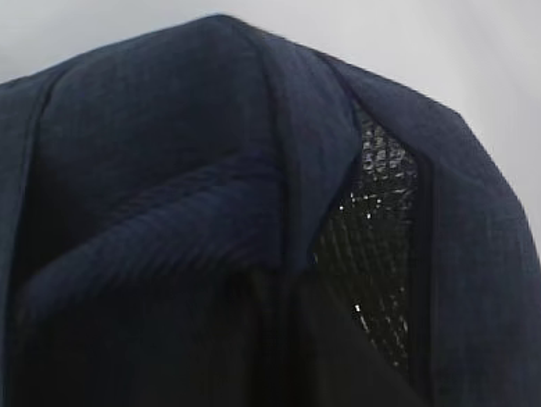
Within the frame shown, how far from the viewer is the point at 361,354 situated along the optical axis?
0.303ft

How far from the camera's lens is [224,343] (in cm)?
9.3

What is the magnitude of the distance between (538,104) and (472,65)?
7.4 cm

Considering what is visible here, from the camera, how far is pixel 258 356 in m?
0.092

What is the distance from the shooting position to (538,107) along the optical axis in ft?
1.760

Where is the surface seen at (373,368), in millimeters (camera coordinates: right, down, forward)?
(13, 21, 89)

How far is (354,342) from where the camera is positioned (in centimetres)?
9.6

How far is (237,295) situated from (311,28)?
33.7 cm

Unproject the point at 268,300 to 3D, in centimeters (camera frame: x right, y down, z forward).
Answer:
(0.0, 1.5, 10.7)

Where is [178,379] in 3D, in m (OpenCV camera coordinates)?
(-0.011, 0.021, 0.086)

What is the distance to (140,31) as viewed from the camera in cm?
35.3

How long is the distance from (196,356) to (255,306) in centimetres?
1.6

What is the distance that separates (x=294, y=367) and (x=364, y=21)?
0.388 metres

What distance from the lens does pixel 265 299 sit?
0.107 meters

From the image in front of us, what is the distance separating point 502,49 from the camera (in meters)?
0.528

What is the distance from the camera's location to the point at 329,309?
10.4 centimetres
